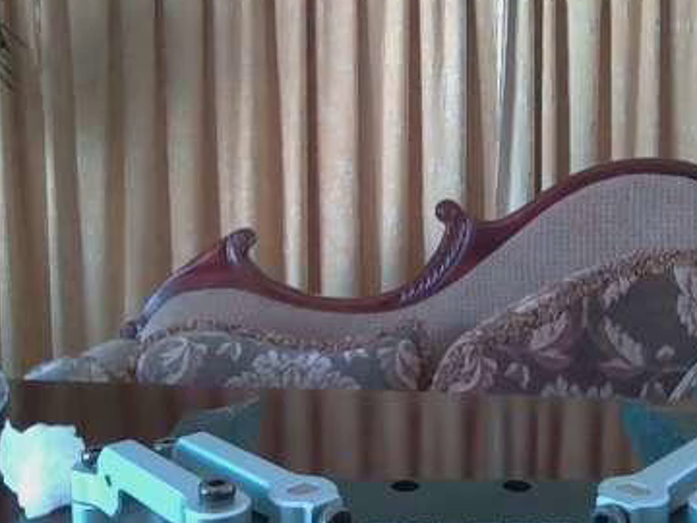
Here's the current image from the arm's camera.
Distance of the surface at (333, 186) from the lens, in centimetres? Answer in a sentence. The depth of the surface at (333, 186) is 257.0 centimetres.
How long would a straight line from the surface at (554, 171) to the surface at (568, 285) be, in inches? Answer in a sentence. Measured in 3D, the distance from the surface at (554, 171) to the surface at (568, 285) is 33.3 inches.
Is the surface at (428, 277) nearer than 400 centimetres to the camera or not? Yes.
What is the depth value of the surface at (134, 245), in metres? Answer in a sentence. The surface at (134, 245) has a depth from the camera of 2.762 metres.
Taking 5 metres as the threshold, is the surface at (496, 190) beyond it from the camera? No.
